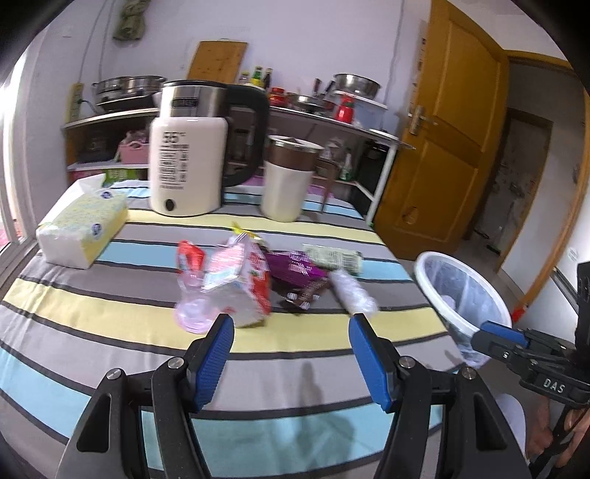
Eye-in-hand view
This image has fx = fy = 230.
(1) Left or right: which direction should I push the cream kettle to close its gap with the photo's centre line?
Options: right | left
Solution: right
(2) If a gripper is opened to exactly fit the purple packet @ column 294, row 268 and then used on the cream kettle, would the opening be too wide or too narrow?
Options: too wide | too narrow
Solution: too narrow
(3) Which direction, left or right, would a camera pan that heads away from the cream kettle?
Options: left | right
Solution: right
(4) If you moved each item into the custom-cut foam slot meant for the other, which would drop in easily, the purple packet @ column 294, row 268 or the cream kettle?
Options: the purple packet | the cream kettle
Solution: the purple packet
